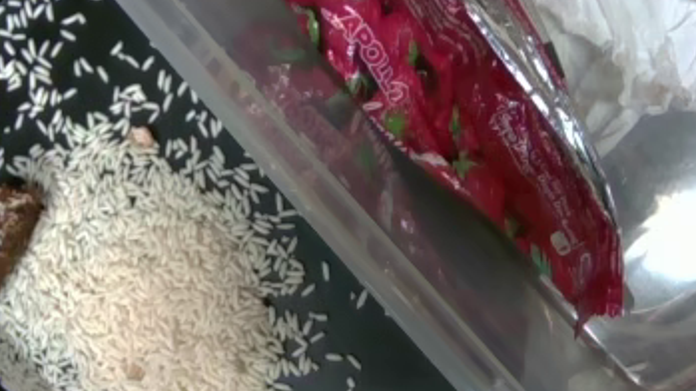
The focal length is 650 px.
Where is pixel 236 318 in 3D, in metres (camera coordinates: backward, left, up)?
(-0.235, 0.041, -0.045)

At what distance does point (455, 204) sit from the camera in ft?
0.618

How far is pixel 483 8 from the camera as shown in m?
0.158

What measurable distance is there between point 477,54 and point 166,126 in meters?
0.123

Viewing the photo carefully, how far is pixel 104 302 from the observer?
0.246 m

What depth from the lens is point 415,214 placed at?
18.2 centimetres

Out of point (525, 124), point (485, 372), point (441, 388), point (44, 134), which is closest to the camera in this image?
point (485, 372)

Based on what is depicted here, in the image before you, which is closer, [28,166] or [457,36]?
[457,36]

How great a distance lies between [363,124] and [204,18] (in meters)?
0.073

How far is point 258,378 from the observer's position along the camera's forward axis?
235 mm

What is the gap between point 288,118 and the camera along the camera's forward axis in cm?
12.6

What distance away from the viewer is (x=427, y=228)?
7.10 inches

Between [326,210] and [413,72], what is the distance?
0.244 ft

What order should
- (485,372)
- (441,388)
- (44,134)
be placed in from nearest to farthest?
(485,372)
(441,388)
(44,134)

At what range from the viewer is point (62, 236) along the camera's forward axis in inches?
9.77

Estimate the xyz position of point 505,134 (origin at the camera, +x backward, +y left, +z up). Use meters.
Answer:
(-0.163, -0.039, 0.015)

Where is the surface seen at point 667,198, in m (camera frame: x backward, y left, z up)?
(-0.198, -0.097, -0.001)

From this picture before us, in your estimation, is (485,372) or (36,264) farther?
(36,264)

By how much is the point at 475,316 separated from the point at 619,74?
0.266 feet

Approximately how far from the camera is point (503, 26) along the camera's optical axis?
16.0 centimetres

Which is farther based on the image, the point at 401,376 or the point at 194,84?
the point at 401,376

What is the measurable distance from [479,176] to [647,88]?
0.055 metres

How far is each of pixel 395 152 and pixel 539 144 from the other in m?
0.044
